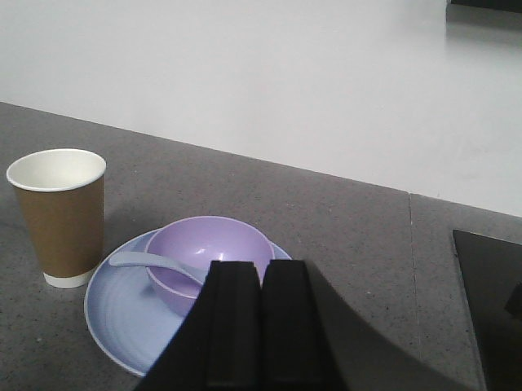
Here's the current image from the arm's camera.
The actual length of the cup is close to 5.7 inches.
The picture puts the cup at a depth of 15.1 inches.
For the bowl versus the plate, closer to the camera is the plate.
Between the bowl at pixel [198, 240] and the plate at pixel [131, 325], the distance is 4.7 inches.
